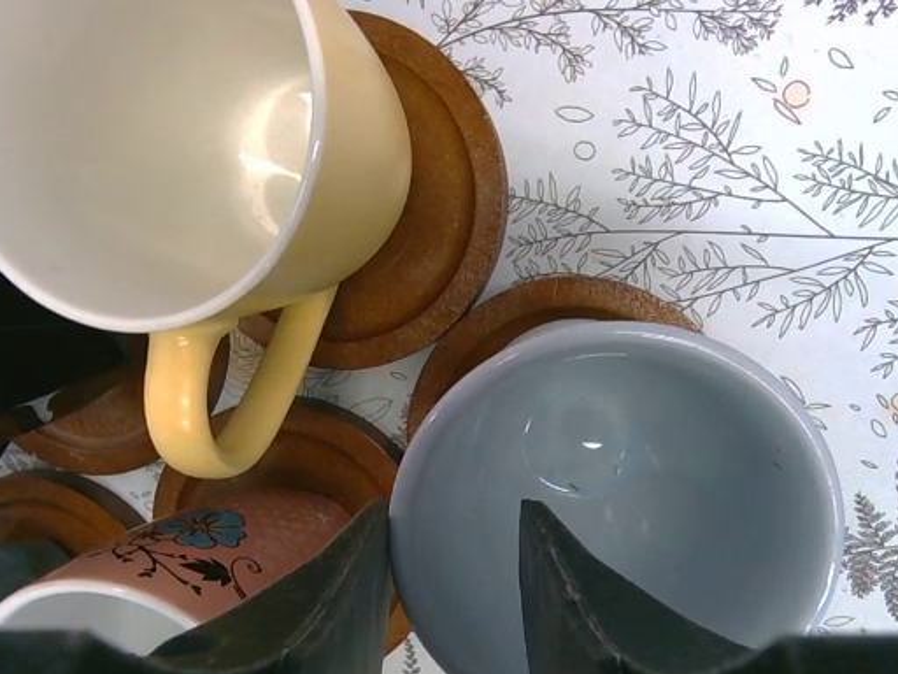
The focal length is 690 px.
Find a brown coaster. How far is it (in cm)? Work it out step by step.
Pixel: (437, 258)
Edge pixels: (401, 356), (436, 47)
Size in pixels = sqrt((436 - 401)^2 + (356 - 47)^2) = 311 px
Physical size ≈ 9.3 cm
Distance from the camera = focal length * physical size / size in pixels = 690 * 9.3 / 311 = 20.6 cm
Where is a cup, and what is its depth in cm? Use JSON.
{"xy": [172, 167], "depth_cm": 18.0}
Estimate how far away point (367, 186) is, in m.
0.152
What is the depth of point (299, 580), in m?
0.098
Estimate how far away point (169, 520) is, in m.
0.184
